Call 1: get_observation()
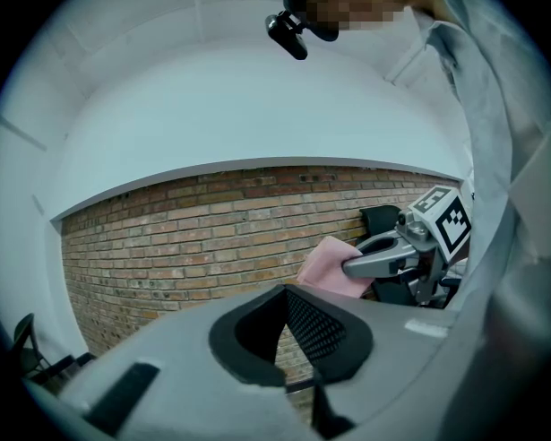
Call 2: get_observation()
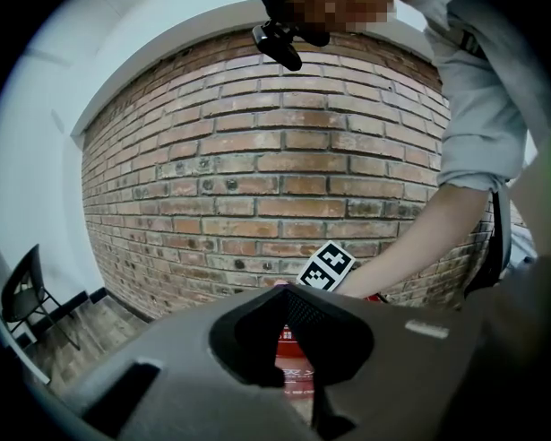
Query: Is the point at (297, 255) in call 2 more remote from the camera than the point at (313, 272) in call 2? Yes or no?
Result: Yes.
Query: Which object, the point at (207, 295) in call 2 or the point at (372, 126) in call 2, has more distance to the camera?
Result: point at (207, 295) in call 2
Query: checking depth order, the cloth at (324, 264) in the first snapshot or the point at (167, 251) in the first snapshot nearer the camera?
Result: cloth at (324, 264) in the first snapshot
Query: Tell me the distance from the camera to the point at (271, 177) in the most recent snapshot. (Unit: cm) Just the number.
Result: 34.3
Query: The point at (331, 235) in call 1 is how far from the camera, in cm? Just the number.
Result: 69.8
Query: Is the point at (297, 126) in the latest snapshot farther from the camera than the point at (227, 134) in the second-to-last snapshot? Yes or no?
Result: No.
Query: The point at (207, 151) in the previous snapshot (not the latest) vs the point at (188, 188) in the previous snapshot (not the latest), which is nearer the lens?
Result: point at (207, 151) in the previous snapshot (not the latest)
